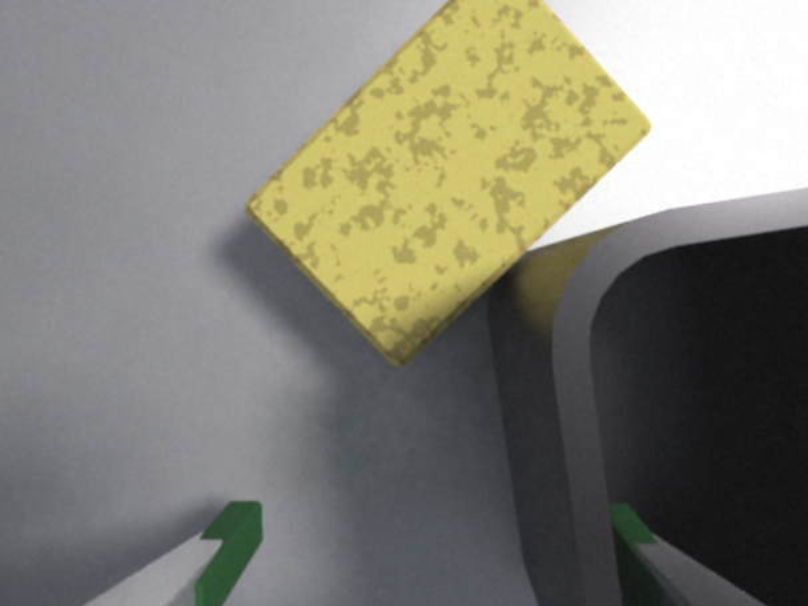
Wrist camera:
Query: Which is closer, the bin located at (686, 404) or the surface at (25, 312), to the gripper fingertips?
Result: Of the two candidates, the bin located at (686, 404) and the surface at (25, 312), the one nearest the TCP is the bin located at (686, 404).
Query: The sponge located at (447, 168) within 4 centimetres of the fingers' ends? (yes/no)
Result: no
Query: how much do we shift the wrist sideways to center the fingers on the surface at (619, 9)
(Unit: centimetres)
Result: To be in line with the surface at (619, 9), the fingertips should slide 5.5 centimetres right.
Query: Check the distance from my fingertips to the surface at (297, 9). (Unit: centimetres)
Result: The Euclidean distance from the gripper fingertips to the surface at (297, 9) is 14.7 centimetres.
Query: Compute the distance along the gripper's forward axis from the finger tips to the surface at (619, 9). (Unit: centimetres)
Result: To be level with the surface at (619, 9), the gripper must still advance 2.5 centimetres.
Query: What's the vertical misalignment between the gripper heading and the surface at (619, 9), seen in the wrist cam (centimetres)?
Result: The TCP, moving up or down in the tool frame to center on the surface at (619, 9), needs to go 14.1 centimetres up.
